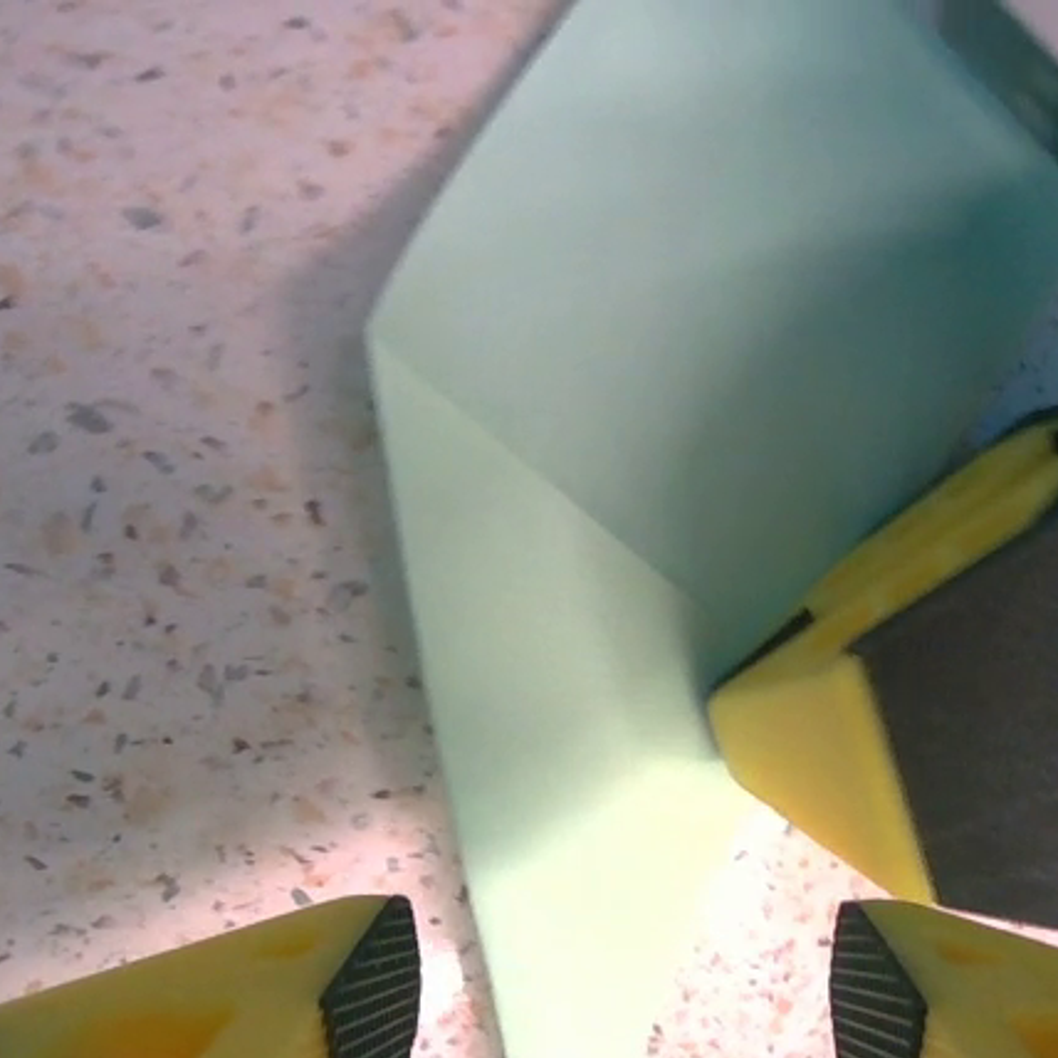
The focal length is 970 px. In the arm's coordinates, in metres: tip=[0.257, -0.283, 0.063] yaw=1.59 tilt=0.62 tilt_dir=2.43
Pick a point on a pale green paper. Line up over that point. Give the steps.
Pale green paper: at (705, 307)
Spot straight below the gripper: (474, 820)
Error right in the picture ≈ 0.038 m
Error up in the picture ≈ 0.078 m
Picture right, in the arm's axes = (cos(yaw), sin(yaw)) = (cos(1.59), sin(1.59)) = (-0.019, 1.000)
Picture up, in the arm's axes = (-sin(yaw), cos(yaw)) = (-1.000, -0.019)
Move = error right × picture right + error up × picture up = 0.038 × (-0.019, 1.000) + 0.078 × (-1.000, -0.019) = (-0.079, 0.037) m
New position = tip + move = (0.257, -0.283) + (-0.079, 0.037) = (0.178, -0.246) m
Length of the move = √((-0.079)² + 0.037²) = 0.087 m
Lined up before the move (within 0.02 m)? 0.087 ≥ 0.02, so no
